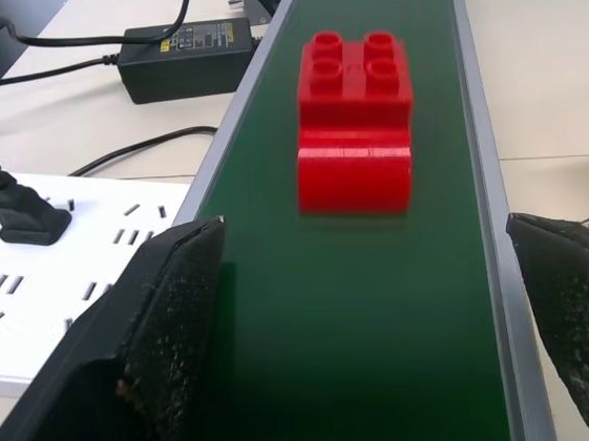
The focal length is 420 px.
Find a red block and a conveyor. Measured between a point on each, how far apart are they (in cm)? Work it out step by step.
Red block: pixel (355, 121), depth ≈ 11.9 cm
Conveyor: pixel (355, 284), depth ≈ 10.7 cm
Gap across the image ≈ 4.4 cm
Depth gap = 11.9 − 10.7 = 1.2 cm
Straight-line distance = √(gap across the image² + depth gap²) = √(4.4² + 1.2²) = 4.6 cm
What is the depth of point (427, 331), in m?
0.098
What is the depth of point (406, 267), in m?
0.111
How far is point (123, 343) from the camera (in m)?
0.057
